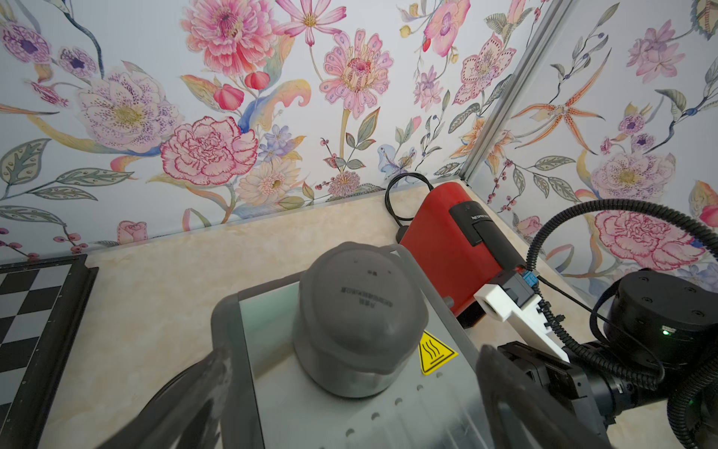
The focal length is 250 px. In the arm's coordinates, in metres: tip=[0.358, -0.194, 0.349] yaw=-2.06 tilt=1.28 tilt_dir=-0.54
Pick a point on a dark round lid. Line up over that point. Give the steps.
Dark round lid: at (365, 315)
Spot straight below the gripper: (337, 398)
Gap right in the picture ~ 0.007 m
Gap up in the picture ~ 0.024 m
Picture right, in the arm's axes = (cos(yaw), sin(yaw)) = (cos(-2.06), sin(-2.06)) = (-0.470, -0.883)
Picture up, in the arm's axes = (-sin(yaw), cos(yaw)) = (0.883, -0.470)
Move = gap right * picture right + gap up * picture up = 0.007 * (-0.470, -0.883) + 0.024 * (0.883, -0.470) = (0.018, -0.017) m
Target = tip + move = (0.358, -0.194) + (0.018, -0.017) = (0.376, -0.211) m
Distance to move = sqrt(0.018**2 + (-0.017)**2) = 0.025 m
Already lined up (within 0.02 m)? 0.025 >= 0.02, so no
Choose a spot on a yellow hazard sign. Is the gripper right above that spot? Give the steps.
Yellow hazard sign: at (435, 353)
Spot straight below the gripper: (337, 398)
Gap right in the picture ~ 0.066 m
Gap up in the picture ~ 0.029 m
Picture right, in the arm's axes = (cos(yaw), sin(yaw)) = (cos(-2.06), sin(-2.06)) = (-0.470, -0.883)
Picture up, in the arm's axes = (-sin(yaw), cos(yaw)) = (0.883, -0.470)
Move = gap right * picture right + gap up * picture up = 0.066 * (-0.470, -0.883) + 0.029 * (0.883, -0.470) = (-0.005, -0.072) m
Target = tip + move = (0.358, -0.194) + (-0.005, -0.072) = (0.353, -0.266) m
Distance to move = sqrt((-0.005)**2 + (-0.072)**2) = 0.072 m
Lined up (within 0.02 m)? 0.072 >= 0.02, so no
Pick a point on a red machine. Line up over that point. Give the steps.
Red machine: at (462, 251)
Spot straight below the gripper: (337, 398)
Gap right in the picture ~ 0.192 m
Gap up in the picture ~ 0.206 m
Picture right, in the arm's axes = (cos(yaw), sin(yaw)) = (cos(-2.06), sin(-2.06)) = (-0.470, -0.883)
Picture up, in the arm's axes = (-sin(yaw), cos(yaw)) = (0.883, -0.470)
Move = gap right * picture right + gap up * picture up = 0.192 * (-0.470, -0.883) + 0.206 * (0.883, -0.470) = (0.092, -0.266) m
Target = tip + move = (0.358, -0.194) + (0.092, -0.266) = (0.450, -0.460) m
Distance to move = sqrt(0.092**2 + (-0.266)**2) = 0.281 m
Already lined up (within 0.02 m)? 0.281 >= 0.02, so no
